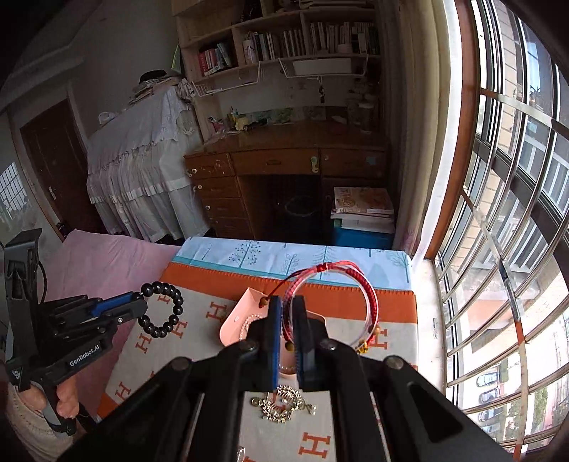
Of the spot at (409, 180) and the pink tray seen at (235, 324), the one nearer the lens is the pink tray seen at (235, 324).
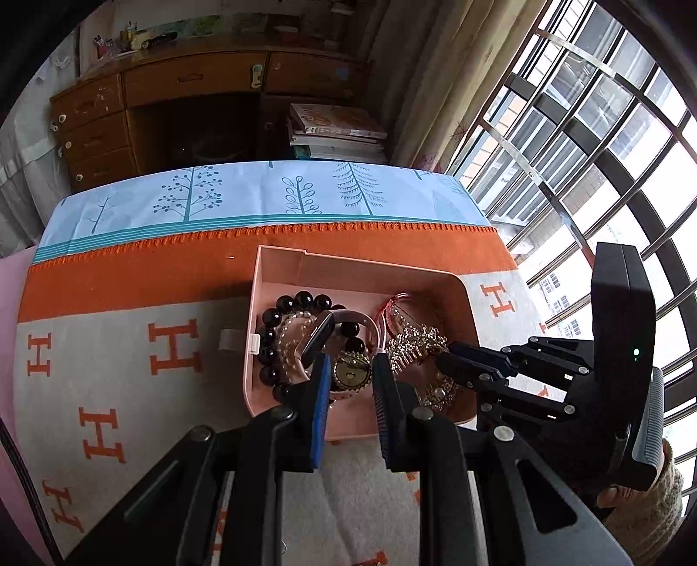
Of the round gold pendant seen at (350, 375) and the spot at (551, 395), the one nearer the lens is the round gold pendant seen at (350, 375).
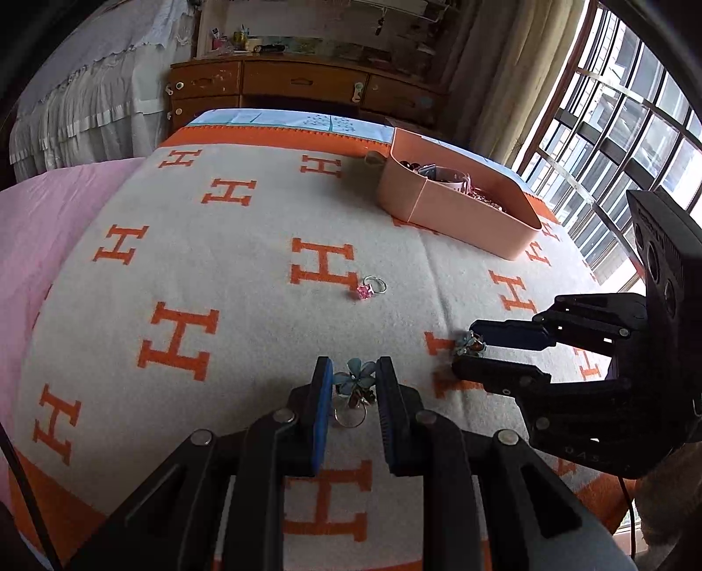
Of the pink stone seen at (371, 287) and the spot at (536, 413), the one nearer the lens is the spot at (536, 413).
